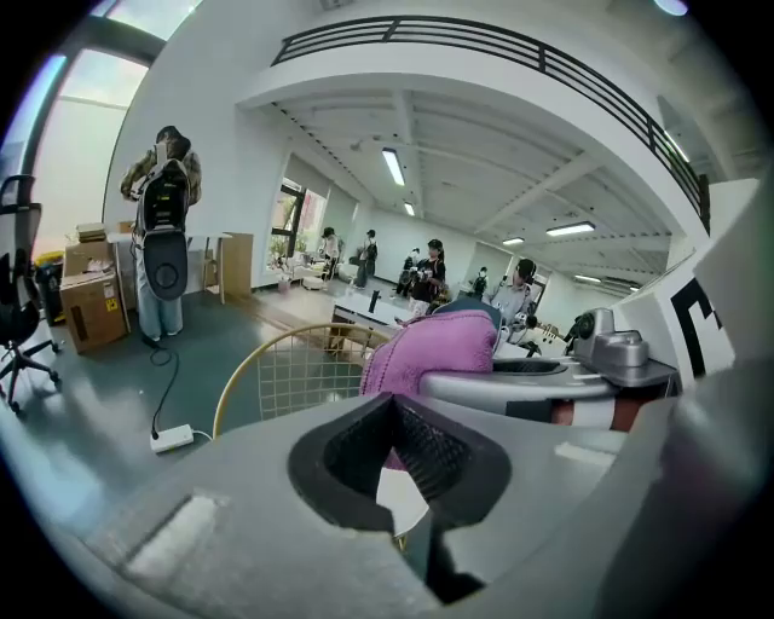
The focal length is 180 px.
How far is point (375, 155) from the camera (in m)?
2.75
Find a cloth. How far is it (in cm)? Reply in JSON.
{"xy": [429, 359], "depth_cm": 11.8}
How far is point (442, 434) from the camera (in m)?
0.07
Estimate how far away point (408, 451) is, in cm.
8.2
